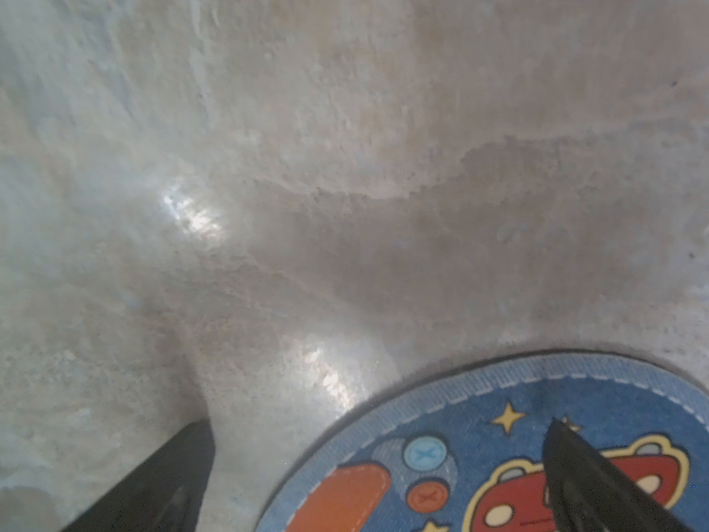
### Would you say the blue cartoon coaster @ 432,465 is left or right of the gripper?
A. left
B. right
B

